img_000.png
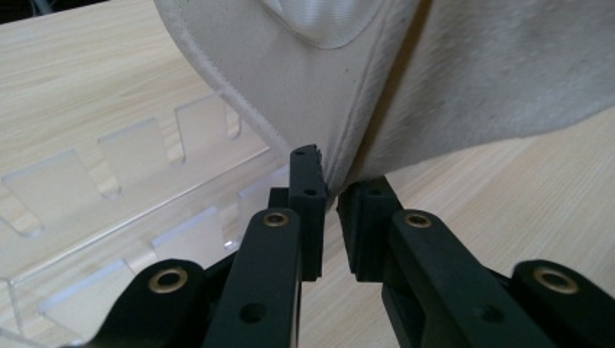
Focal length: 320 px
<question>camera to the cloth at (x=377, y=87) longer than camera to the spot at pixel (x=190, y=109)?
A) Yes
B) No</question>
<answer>B</answer>
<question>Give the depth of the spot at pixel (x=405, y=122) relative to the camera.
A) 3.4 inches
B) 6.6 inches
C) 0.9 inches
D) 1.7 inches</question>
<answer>A</answer>
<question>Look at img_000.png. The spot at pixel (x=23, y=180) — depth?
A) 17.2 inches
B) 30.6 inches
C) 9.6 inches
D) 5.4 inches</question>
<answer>D</answer>
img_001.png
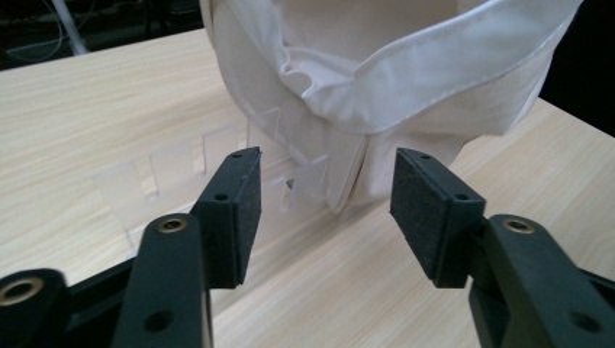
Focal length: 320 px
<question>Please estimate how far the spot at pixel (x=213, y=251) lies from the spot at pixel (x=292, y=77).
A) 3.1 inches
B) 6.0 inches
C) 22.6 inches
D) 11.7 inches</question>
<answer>B</answer>
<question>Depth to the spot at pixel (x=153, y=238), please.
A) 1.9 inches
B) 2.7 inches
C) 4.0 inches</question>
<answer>B</answer>
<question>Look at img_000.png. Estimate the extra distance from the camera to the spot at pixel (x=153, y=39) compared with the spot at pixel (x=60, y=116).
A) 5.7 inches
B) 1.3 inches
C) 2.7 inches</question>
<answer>C</answer>
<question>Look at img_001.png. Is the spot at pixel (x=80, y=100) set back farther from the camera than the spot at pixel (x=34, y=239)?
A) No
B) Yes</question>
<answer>B</answer>
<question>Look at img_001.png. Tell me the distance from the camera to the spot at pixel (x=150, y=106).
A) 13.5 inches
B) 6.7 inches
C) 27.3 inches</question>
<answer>A</answer>
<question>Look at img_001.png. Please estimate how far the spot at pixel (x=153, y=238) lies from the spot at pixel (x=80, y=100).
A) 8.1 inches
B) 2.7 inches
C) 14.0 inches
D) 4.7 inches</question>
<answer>C</answer>
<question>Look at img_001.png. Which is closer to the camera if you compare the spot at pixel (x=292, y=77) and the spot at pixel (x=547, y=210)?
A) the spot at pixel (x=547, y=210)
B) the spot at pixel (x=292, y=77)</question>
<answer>B</answer>
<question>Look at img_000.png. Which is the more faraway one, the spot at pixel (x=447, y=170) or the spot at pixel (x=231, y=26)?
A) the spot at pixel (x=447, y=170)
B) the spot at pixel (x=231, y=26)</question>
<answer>A</answer>
